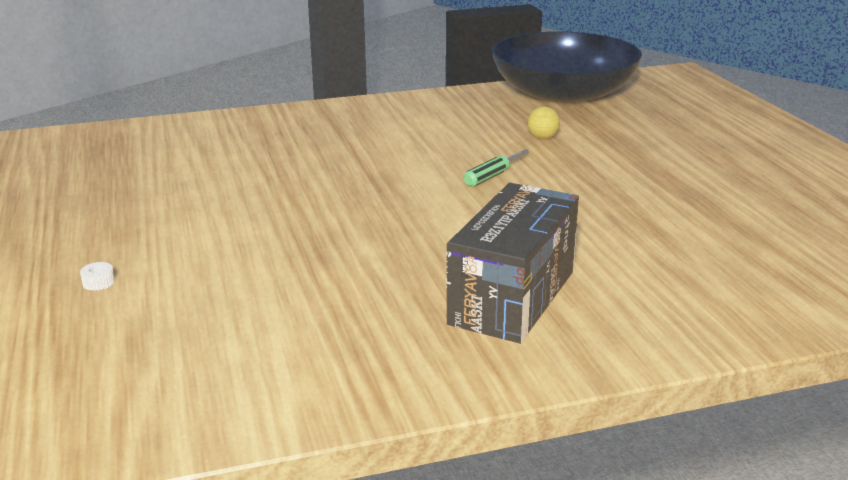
The Euclidean distance from the bowl located at (566, 58) to the screwdriver located at (490, 169) measures 39.5 centimetres.
Between the gear located at (97, 276) and the screwdriver located at (490, 169), the more distant from the lens is the screwdriver.
Straight-line distance, the gear located at (97, 276) to the box located at (511, 261): 36.0 centimetres.
The box located at (511, 261) sits 71.4 centimetres from the camera.
The z-distance from the camera to the bowl located at (566, 58) is 134.4 centimetres.
Relative to the camera, the surface at (627, 141) sits at a depth of 112.4 centimetres.
